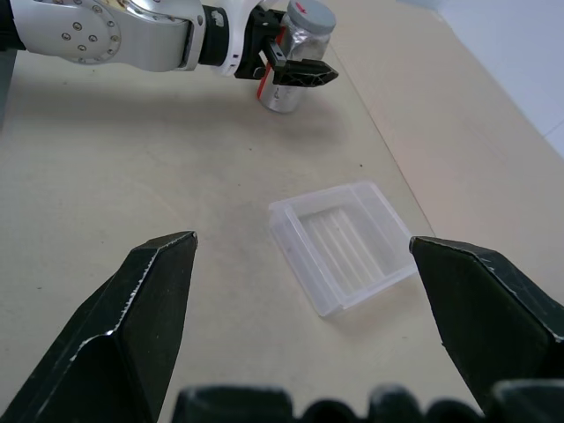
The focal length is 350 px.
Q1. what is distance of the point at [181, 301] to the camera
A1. 9.0 cm

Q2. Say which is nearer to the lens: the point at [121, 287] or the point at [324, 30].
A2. the point at [121, 287]

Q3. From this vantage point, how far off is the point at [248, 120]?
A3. 38.1 cm

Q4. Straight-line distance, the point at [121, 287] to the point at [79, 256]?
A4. 20.9 cm

